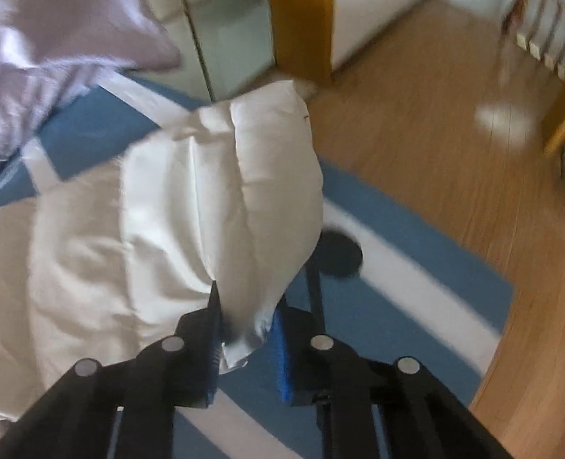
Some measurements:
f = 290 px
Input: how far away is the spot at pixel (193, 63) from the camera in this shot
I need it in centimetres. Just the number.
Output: 86.6
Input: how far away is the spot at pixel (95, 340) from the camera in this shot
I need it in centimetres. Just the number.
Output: 12.4
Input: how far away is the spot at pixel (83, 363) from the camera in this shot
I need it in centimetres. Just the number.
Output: 5.9
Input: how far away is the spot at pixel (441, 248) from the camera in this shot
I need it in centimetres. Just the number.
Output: 16.1
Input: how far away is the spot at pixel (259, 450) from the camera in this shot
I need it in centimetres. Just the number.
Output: 11.7
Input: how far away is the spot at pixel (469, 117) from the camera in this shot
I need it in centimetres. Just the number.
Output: 117.3
